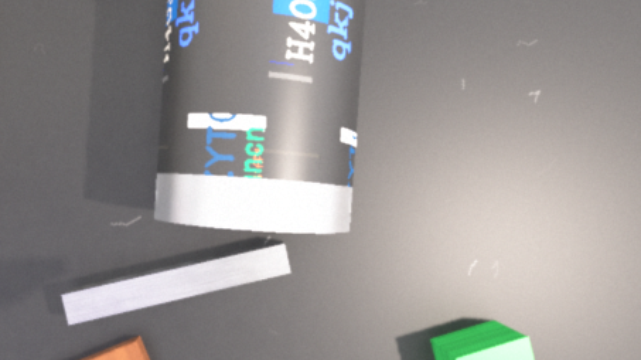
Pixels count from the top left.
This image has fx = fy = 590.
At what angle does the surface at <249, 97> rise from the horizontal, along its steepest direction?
approximately 7°
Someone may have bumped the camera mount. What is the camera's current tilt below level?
approximately 82°
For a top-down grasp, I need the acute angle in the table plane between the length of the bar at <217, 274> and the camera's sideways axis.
approximately 12°
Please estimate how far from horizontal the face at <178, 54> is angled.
approximately 54°
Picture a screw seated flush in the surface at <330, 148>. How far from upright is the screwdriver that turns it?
approximately 40°
